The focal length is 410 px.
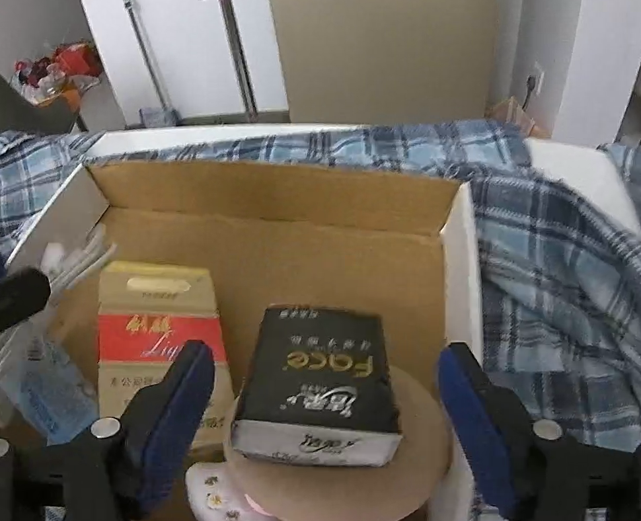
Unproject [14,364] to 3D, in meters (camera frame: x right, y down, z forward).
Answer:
(-0.142, 0.050, 0.145)

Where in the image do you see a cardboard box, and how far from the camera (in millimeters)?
(460,264), 174 millimeters

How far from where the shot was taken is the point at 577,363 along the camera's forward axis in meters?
0.165

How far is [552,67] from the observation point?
95.8 cm

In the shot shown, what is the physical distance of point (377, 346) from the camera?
14.3cm

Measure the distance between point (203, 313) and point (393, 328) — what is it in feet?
0.291

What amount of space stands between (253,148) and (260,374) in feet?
0.645

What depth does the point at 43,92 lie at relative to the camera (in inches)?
76.64

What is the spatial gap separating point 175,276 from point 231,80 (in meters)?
1.526

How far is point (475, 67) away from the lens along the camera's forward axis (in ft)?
2.775

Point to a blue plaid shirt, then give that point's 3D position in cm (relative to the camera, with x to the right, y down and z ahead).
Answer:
[589, 277], at (13.9, 1.0, 17.8)

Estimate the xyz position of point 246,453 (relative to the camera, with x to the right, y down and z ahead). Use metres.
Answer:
(-0.023, 0.060, 0.115)

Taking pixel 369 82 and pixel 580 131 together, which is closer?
pixel 369 82

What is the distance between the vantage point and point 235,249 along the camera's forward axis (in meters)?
0.227

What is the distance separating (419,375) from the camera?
17.4cm

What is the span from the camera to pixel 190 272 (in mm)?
192

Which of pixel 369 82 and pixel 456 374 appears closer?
pixel 456 374

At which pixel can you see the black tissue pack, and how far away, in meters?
(318, 389), 0.120 meters

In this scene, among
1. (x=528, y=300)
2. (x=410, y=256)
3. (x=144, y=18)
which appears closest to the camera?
(x=528, y=300)

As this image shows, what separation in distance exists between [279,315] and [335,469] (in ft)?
0.207
